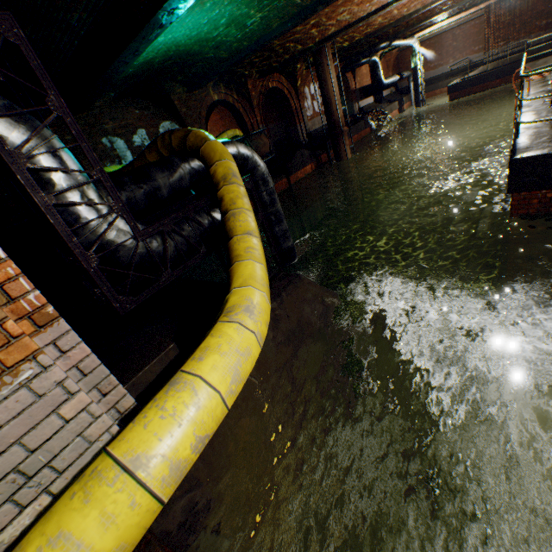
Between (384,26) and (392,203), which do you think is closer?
(384,26)

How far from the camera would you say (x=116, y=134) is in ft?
35.6

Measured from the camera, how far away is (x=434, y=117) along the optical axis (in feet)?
110

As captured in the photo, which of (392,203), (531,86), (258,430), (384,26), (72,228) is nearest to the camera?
(258,430)

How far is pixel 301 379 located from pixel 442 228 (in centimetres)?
1466

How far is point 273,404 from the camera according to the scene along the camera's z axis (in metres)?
2.36

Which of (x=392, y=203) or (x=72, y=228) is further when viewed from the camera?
(x=392, y=203)

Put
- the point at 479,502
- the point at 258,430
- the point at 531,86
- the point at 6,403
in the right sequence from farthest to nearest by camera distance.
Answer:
the point at 531,86 > the point at 258,430 > the point at 479,502 > the point at 6,403

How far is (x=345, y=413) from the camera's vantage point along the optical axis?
216 centimetres

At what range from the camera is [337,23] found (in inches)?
438

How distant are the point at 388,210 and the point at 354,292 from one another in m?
9.47

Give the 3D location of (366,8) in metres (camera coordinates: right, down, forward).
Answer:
(3.44, -10.14, 10.45)

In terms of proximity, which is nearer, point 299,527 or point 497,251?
point 299,527

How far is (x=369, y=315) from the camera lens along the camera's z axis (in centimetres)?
299

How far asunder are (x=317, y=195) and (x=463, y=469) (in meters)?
17.5

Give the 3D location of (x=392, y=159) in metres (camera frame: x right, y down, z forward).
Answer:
(11.43, -11.35, 27.00)

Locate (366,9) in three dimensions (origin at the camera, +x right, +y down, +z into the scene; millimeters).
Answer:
(3480, -10175, 10555)

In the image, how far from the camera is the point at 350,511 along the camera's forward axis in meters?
1.74

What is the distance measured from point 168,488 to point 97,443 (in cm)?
45

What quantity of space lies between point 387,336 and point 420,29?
2830cm

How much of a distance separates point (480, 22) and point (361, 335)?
42739 millimetres

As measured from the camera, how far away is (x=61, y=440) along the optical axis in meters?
1.31

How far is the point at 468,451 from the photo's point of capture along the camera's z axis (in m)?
1.87
